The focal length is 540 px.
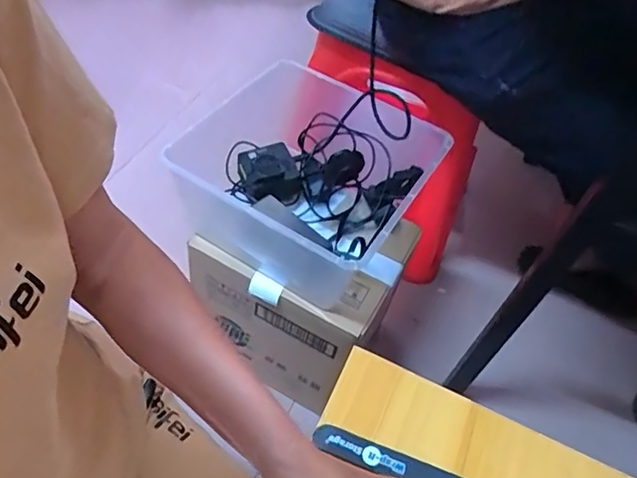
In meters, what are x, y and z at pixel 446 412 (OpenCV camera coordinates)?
(0.100, 0.136, 0.427)

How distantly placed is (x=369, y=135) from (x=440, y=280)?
0.472 meters

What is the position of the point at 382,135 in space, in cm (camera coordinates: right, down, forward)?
(9.3, -15.1, 79.3)

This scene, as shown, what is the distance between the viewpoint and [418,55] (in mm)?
819

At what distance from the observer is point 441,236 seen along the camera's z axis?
114.5 cm

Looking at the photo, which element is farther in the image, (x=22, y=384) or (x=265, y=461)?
(x=265, y=461)

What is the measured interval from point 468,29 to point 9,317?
0.721 m

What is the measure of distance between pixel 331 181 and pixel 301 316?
235 mm

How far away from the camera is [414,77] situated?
2.830ft

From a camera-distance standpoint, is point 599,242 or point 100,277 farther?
point 599,242

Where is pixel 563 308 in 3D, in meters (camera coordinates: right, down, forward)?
(0.508, 0.144, 1.145)

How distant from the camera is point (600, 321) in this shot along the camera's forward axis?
1.124m

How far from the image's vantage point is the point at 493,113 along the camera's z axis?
0.823 metres

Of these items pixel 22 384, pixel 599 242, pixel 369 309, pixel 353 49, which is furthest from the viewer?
pixel 599 242

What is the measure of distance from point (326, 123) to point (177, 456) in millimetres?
537

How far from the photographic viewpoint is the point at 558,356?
3.738ft

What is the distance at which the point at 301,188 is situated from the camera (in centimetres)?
84.9

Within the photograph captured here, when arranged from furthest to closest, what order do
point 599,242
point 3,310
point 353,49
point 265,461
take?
1. point 599,242
2. point 353,49
3. point 265,461
4. point 3,310

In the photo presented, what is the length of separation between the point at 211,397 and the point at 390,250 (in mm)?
531

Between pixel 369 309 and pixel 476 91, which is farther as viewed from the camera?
pixel 476 91

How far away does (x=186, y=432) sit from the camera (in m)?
0.474

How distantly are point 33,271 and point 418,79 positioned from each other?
72.8 centimetres

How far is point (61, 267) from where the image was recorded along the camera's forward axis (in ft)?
0.857
